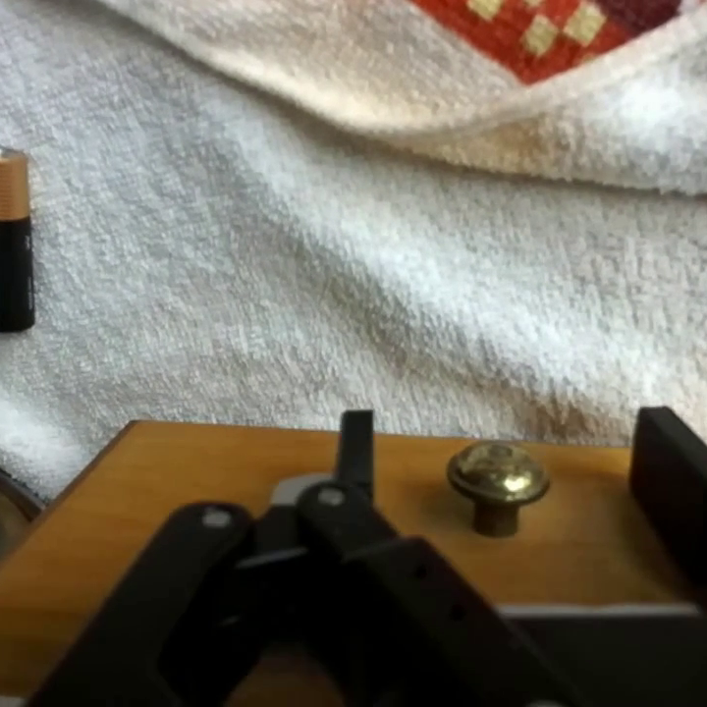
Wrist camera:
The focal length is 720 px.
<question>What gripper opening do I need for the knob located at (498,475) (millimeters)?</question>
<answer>18 millimeters</answer>
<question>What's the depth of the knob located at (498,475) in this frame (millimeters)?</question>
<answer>153 millimeters</answer>
